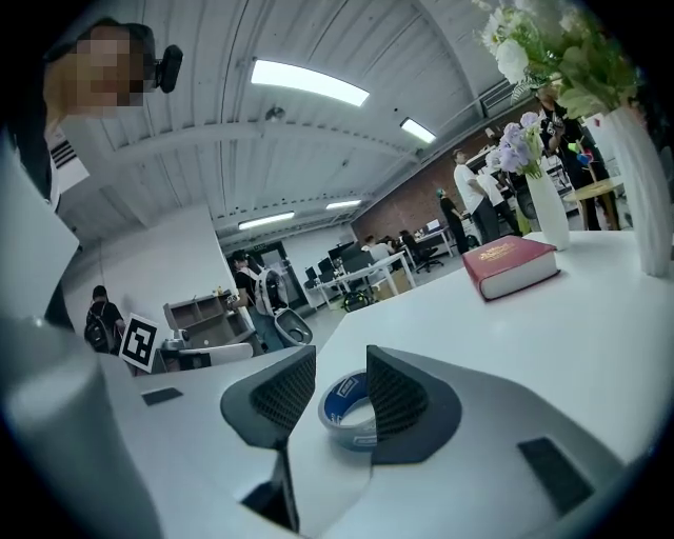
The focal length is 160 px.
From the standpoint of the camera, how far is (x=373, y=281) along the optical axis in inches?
130.14

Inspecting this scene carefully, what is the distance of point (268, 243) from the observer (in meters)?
4.233

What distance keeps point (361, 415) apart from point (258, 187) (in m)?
3.237

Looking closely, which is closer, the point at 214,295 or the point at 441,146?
the point at 214,295

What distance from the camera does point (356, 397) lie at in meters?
0.178

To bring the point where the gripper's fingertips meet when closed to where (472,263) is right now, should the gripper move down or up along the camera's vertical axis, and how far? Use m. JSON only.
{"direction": "up", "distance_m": 0.067}

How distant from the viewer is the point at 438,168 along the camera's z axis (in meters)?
3.349

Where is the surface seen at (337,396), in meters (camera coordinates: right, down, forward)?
(0.000, 0.161, 0.170)

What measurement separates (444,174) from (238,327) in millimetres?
5362

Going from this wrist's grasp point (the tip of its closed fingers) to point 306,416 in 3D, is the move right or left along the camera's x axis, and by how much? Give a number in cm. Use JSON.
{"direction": "left", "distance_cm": 4.0}

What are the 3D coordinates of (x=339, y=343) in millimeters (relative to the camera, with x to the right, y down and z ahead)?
(5, 199, 403)

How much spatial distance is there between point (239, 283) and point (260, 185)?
193.5 centimetres

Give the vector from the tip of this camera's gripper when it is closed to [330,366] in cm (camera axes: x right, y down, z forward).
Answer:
(-1.0, 15.6, 20.3)

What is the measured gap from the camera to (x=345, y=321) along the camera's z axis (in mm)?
557

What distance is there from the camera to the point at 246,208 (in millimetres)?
2928

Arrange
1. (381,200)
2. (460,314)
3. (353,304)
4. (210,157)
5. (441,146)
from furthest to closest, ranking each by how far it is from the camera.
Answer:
(381,200) → (441,146) → (353,304) → (210,157) → (460,314)

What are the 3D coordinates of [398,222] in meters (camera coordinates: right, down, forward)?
(1.887, -1.449, 4.682)

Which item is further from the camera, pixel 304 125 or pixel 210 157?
pixel 304 125

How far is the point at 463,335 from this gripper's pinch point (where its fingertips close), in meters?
0.235

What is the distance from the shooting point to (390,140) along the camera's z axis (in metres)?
2.664

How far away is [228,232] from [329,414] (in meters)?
4.172

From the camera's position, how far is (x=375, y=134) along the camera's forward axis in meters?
2.362

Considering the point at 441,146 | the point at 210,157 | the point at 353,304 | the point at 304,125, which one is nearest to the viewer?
the point at 210,157

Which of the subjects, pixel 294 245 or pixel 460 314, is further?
pixel 294 245

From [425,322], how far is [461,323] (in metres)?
0.080

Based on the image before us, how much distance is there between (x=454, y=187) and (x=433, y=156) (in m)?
1.004

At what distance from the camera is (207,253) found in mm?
1961
